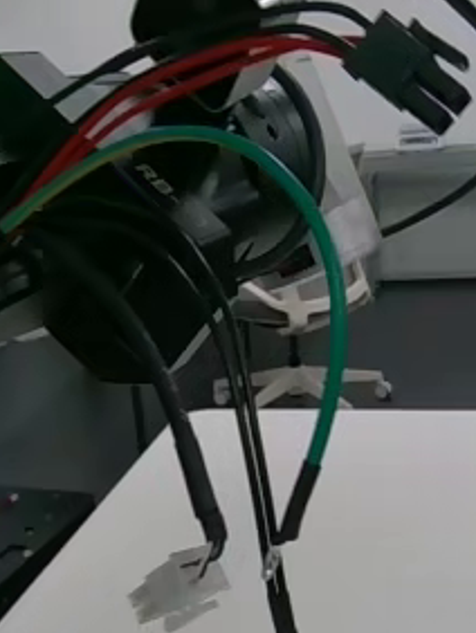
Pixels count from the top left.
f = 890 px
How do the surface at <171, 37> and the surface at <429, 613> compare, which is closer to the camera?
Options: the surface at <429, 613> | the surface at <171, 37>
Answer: the surface at <171, 37>
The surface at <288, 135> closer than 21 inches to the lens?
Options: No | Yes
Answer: Yes
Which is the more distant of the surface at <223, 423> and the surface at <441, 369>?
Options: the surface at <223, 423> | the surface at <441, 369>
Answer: the surface at <441, 369>
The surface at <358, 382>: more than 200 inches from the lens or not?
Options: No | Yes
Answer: No
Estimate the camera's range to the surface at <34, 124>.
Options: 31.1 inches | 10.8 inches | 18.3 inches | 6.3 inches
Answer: 10.8 inches
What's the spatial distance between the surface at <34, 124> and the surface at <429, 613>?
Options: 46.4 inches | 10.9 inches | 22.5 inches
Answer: 22.5 inches
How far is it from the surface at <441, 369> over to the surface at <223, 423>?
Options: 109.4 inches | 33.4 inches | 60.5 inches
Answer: 109.4 inches
